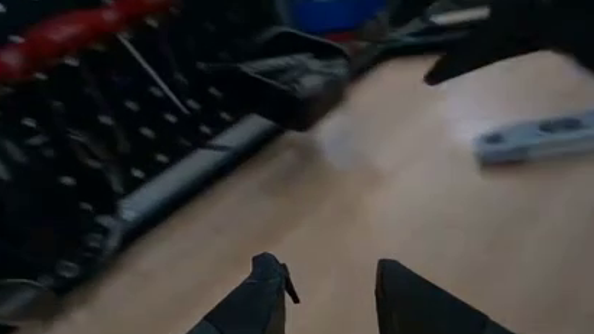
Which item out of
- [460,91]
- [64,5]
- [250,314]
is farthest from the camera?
[460,91]

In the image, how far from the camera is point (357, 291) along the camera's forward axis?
0.304 meters

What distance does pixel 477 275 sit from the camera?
0.279 meters

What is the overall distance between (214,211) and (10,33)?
245mm

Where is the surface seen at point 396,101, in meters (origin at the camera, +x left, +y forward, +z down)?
(-0.117, 0.563, -0.076)

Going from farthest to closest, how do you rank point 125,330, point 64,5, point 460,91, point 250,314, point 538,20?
1. point 460,91
2. point 64,5
3. point 125,330
4. point 538,20
5. point 250,314

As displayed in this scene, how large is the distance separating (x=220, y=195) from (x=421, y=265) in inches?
10.57

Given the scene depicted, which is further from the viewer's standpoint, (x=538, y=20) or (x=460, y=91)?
(x=460, y=91)

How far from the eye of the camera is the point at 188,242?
17.58 inches

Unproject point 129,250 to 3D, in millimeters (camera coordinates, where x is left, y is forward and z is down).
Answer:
(174, 477, 87)

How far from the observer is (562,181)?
0.326m

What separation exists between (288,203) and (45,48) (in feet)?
0.827

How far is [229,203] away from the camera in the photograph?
0.490m

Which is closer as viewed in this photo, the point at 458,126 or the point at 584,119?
the point at 584,119

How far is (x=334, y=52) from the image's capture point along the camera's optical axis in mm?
508

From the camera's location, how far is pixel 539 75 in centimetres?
48.2

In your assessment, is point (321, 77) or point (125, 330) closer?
point (125, 330)

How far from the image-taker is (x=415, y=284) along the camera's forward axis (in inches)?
3.53

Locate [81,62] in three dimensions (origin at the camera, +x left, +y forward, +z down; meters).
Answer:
(0.207, 0.452, -0.099)

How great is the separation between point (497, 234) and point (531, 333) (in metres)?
0.083

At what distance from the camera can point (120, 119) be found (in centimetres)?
48.2

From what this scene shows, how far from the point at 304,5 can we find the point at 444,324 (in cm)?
361.5
